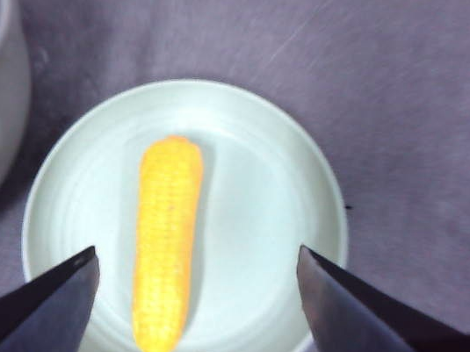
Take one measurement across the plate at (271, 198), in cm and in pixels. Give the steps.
Physical size: about 20.0 cm
Opposite edges: (23, 235), (346, 235)
Apparent size = 346 - 23 = 323 px
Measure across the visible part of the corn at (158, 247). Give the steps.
Physical size: about 3.2 cm
Opposite edges: (137, 245), (190, 251)
Apparent size = sqrt((190 - 137)^2 + (251 - 245)^2) = 53 px
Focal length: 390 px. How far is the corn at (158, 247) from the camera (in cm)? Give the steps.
Depth = focal length * physical size / apparent size = 390 * 3.2 / 53 = 23.5 cm
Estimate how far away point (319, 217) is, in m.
0.26
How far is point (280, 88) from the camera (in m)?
0.30
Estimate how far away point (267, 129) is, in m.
0.27
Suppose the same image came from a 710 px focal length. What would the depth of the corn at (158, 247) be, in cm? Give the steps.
Depth = focal length * physical size / apparent size = 710 * 3.2 / 53 = 42.9 cm
